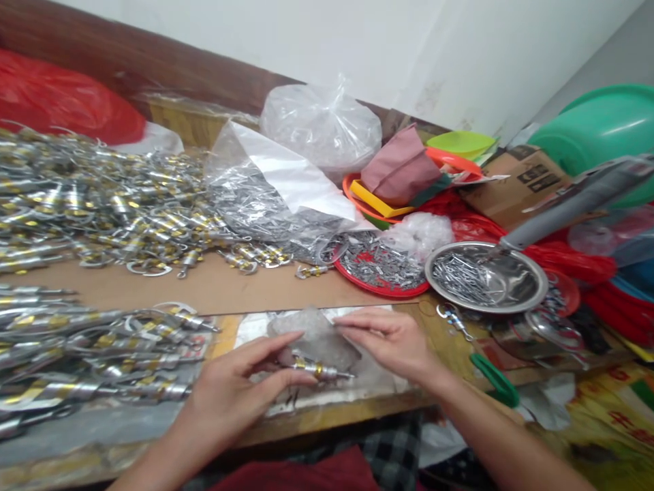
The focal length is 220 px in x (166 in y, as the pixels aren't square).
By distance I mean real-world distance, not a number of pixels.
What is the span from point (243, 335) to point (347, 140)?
0.51m

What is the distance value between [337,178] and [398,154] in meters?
0.18

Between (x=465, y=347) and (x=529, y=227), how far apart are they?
0.914 ft

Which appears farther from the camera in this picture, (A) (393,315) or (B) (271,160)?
(B) (271,160)

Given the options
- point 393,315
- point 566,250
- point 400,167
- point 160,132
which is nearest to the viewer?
point 393,315

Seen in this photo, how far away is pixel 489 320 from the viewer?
15.03 inches

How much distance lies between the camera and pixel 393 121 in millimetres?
608

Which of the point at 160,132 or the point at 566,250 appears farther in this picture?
the point at 160,132

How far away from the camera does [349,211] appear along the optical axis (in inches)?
14.86

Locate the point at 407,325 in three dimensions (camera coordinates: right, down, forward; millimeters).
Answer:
(82, 107, 207)

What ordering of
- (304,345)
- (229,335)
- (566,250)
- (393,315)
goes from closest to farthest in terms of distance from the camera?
(393,315) < (304,345) < (229,335) < (566,250)

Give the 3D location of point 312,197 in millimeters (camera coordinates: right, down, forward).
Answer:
(-29, -136, 468)

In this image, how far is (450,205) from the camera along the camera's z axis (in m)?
0.53

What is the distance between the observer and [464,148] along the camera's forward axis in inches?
23.72

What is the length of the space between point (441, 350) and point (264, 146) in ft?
1.86

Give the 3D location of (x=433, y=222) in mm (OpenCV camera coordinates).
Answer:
(246, -70, 475)

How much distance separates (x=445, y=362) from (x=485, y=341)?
0.327ft

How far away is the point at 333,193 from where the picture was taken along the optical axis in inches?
19.83

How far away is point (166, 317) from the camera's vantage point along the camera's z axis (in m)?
0.27

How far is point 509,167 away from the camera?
1.372ft

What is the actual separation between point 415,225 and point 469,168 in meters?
0.20

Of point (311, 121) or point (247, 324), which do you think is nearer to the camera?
point (247, 324)

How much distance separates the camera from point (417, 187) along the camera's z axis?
0.42 m
